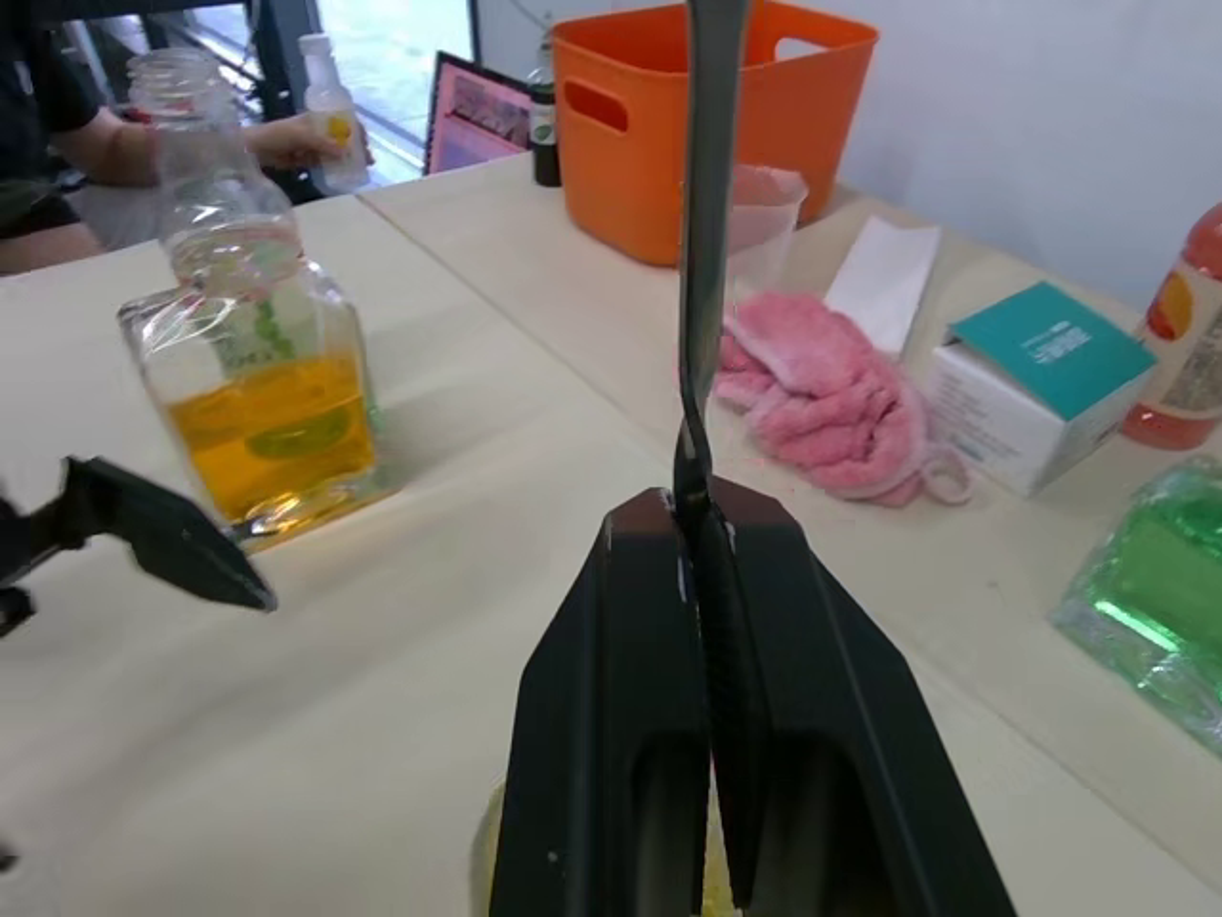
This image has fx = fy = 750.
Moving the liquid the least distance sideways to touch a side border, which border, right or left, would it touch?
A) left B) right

A

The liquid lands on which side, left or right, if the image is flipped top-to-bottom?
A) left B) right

A

